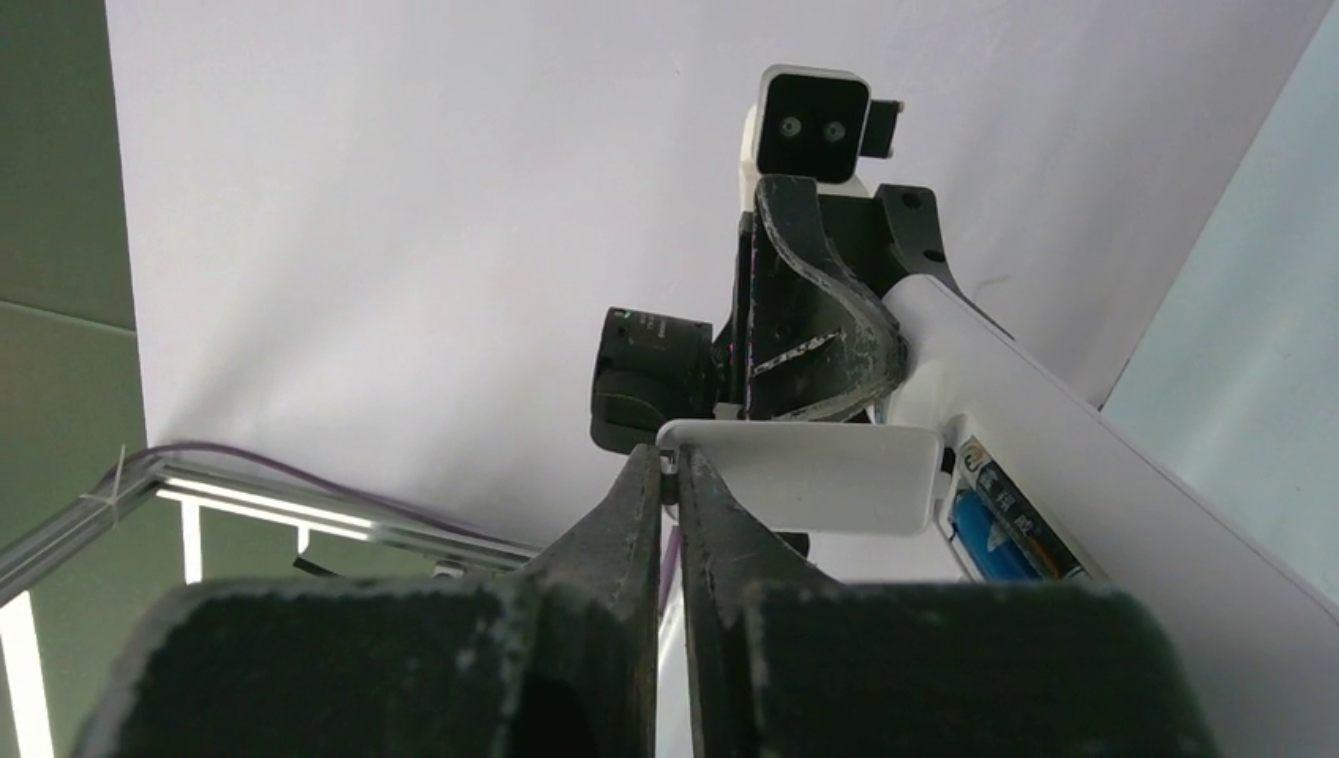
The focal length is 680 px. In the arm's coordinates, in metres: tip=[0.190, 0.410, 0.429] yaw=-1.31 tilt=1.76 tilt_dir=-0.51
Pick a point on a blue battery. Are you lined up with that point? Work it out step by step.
Blue battery: pixel (997, 556)
Where the gripper would land if lowered vertically: (812, 497)
Gap right in the picture ≈ 0.005 m
Gap up in the picture ≈ -0.028 m
Picture right, in the arm's axes = (cos(yaw), sin(yaw)) = (cos(-1.31), sin(-1.31)) = (0.258, -0.966)
Picture up, in the arm's axes = (-sin(yaw), cos(yaw)) = (0.966, 0.258)
Move = gap right × picture right + gap up × picture up = 0.005 × (0.258, -0.966) + (-0.028) × (0.966, 0.258) = (-0.026, -0.012) m
Goal = tip + move = (0.190, 0.410) + (-0.026, -0.012) = (0.164, 0.398) m
Distance to move = √((-0.026)² + (-0.012)²) = 0.029 m
Lined up (within 0.02 m)? 0.029 ≥ 0.02, so no
